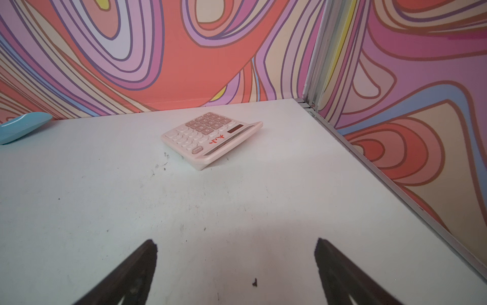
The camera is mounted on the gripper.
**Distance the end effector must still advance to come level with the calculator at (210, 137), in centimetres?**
about 19.1 cm

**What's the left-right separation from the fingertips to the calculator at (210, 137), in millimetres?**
left by 33 mm

